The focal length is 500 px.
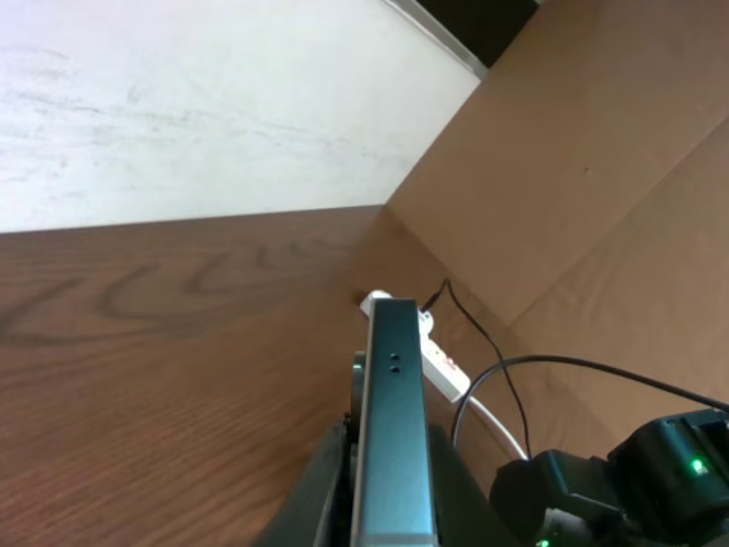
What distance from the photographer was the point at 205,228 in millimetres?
679

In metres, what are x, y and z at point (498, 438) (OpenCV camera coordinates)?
(0.205, 0.250, 0.734)

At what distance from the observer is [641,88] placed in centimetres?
89.3

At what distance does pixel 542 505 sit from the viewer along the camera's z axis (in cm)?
30.6

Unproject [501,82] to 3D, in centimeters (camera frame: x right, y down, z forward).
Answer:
(29.2, -40.4, 102.4)

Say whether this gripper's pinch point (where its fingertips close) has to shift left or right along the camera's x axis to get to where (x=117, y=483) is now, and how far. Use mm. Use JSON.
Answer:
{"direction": "left", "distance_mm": 184}

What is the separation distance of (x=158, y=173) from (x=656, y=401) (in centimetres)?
100.3

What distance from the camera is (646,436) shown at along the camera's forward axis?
33.8 centimetres

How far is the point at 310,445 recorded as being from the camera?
506 mm

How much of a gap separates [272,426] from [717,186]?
2.903ft

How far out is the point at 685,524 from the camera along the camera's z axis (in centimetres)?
29.1

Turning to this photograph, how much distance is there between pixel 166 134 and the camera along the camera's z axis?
533 millimetres

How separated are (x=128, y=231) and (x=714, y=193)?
965mm

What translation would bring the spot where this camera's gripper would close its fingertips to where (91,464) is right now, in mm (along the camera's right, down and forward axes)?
(-203, 104, 275)

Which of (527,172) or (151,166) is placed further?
(527,172)

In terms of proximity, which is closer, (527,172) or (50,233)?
(50,233)

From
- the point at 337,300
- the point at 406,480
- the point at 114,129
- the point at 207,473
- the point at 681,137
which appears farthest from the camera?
the point at 681,137

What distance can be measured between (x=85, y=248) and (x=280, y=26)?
12.04 inches

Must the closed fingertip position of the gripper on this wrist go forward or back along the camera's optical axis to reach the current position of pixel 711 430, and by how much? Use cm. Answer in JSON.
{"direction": "forward", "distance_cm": 23.6}

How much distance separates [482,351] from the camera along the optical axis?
37.11 inches

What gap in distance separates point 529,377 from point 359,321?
443 millimetres

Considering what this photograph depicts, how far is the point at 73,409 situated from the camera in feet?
1.283

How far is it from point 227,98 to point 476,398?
0.566 metres

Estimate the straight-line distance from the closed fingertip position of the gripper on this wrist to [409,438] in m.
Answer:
0.018

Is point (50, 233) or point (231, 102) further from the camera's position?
point (231, 102)

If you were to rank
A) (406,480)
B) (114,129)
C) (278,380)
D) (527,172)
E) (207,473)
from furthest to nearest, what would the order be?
(527,172) > (278,380) > (114,129) > (207,473) > (406,480)

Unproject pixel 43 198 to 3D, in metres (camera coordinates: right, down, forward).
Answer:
(-0.300, -0.070, 0.482)
